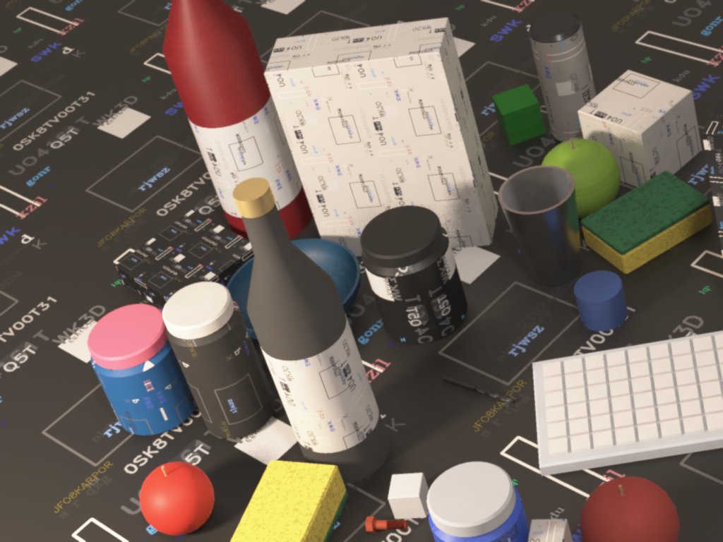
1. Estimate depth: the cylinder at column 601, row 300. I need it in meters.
1.6
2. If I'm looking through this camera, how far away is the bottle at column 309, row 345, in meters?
1.5
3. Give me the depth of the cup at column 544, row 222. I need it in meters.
1.6
